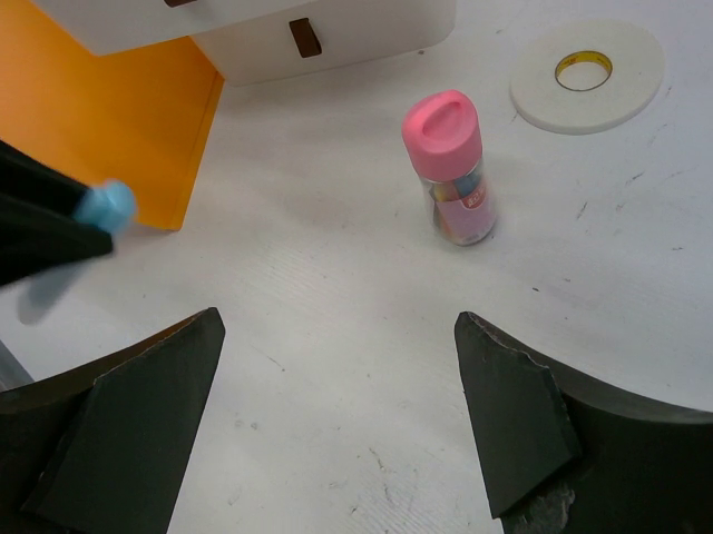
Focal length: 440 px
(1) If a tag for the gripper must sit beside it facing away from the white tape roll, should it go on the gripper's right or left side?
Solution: left
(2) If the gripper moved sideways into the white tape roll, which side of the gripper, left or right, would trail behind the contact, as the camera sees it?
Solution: left
